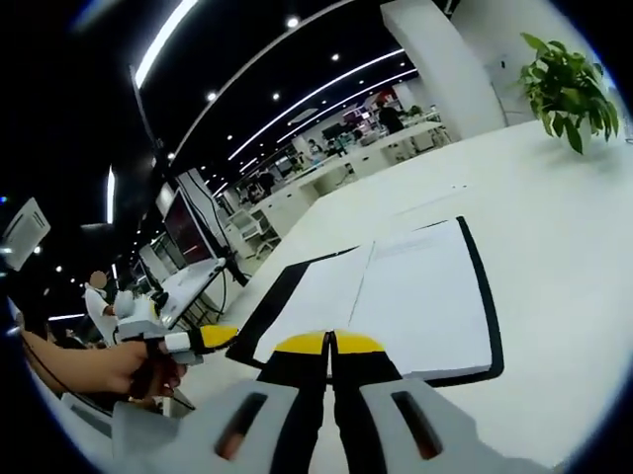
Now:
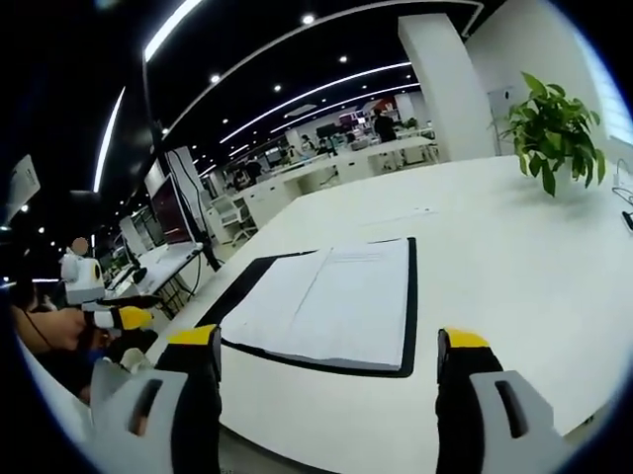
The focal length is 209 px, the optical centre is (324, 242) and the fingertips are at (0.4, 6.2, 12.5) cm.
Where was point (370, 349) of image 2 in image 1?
[453, 351]
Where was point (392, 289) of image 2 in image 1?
[458, 276]
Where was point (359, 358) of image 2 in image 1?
[442, 366]
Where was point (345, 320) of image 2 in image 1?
[414, 321]
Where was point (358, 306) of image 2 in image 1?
[425, 302]
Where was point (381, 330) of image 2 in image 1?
[460, 325]
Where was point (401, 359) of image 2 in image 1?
[491, 356]
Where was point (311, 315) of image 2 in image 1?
[369, 322]
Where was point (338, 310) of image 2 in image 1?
[402, 310]
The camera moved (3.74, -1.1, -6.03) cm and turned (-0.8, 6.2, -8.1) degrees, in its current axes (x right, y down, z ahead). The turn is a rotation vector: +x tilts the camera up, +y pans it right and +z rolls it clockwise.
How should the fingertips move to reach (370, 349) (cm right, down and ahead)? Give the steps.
Match in image 1: (453, 351)
Lens distortion: too large to triangulate
Depth ≈ 23.7 cm
Right of the camera ≈ 5.8 cm
Down from the camera ≈ 13.6 cm
Offset = (right, down, depth) − fingertips = (5.8, 13.6, 23.7) − (0.4, 6.2, 12.5) = (5.4, 7.4, 11.2) cm
If I closed now, would that point be between the fingertips? no
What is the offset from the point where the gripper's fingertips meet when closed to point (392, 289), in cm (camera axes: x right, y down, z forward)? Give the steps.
Match in image 1: (458, 276)
Lens distortion: too large to triangulate
Depth ≈ 31.9 cm
Right of the camera ≈ 10.9 cm
Down from the camera ≈ 7.7 cm
Offset = (right, down, depth) − fingertips = (10.9, 7.7, 31.9) − (0.4, 6.2, 12.5) = (10.5, 1.5, 19.4) cm
If I closed now, would that point be between the fingertips? no
